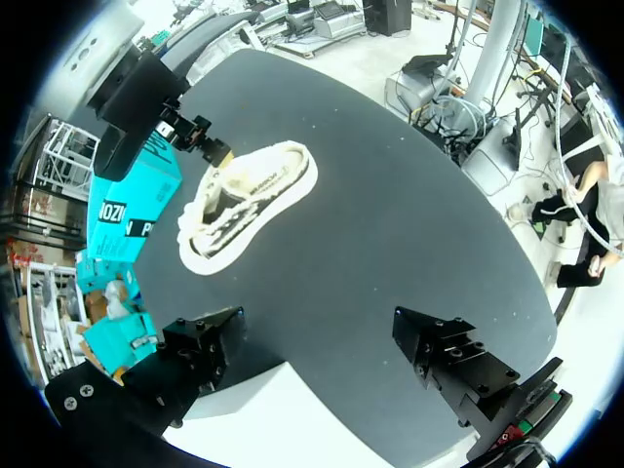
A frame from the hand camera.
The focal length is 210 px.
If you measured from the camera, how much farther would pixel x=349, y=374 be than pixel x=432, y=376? 186 millimeters
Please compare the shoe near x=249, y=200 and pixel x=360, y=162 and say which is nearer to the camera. the shoe near x=249, y=200
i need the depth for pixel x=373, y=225 268 millimeters
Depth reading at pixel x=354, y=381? 241 millimeters
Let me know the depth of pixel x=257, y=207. 234 millimeters
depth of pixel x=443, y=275 236 millimeters
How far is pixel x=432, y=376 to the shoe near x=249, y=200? 222 millimeters
